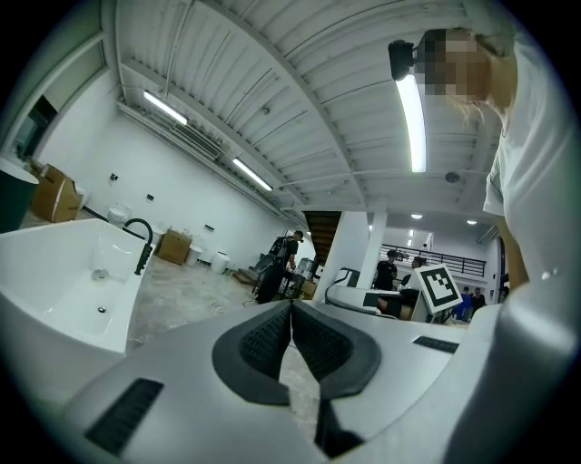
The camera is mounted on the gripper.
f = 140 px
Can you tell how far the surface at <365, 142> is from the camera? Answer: 1.64 meters
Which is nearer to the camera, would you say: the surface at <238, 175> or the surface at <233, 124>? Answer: the surface at <233, 124>
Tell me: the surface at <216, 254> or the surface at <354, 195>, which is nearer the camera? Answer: the surface at <354, 195>
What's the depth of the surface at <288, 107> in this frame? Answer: 1.55 meters
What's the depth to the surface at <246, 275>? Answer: 4.04 meters
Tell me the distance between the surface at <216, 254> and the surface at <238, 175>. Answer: 2.52 meters
